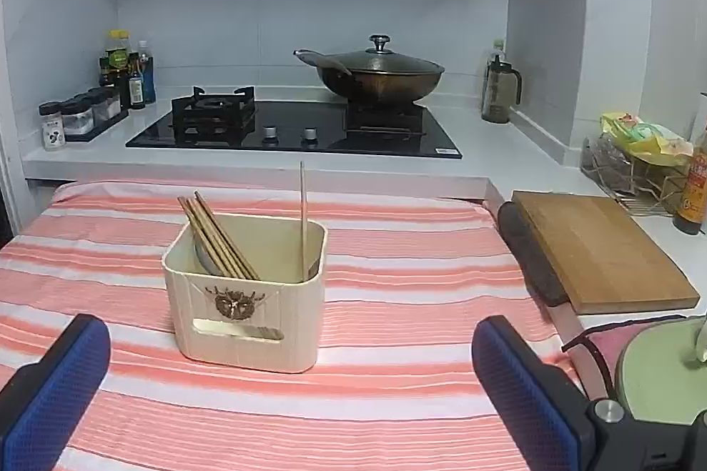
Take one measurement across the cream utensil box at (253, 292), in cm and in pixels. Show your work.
True span: about 15.6 cm
Opposite edges: (167, 286), (323, 297)
Span in the image = sqrt((323 - 167)^2 + (297 - 286)^2) = 156 px
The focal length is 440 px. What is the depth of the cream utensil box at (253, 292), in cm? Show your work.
Distance = focal length * true span / span in the image = 440 * 15.6 / 156 = 44.0 cm
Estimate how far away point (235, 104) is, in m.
1.085
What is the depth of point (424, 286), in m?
0.578
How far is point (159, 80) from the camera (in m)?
1.395
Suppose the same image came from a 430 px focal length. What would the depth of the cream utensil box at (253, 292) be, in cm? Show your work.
Distance = focal length * true span / span in the image = 430 * 15.6 / 156 = 43.0 cm
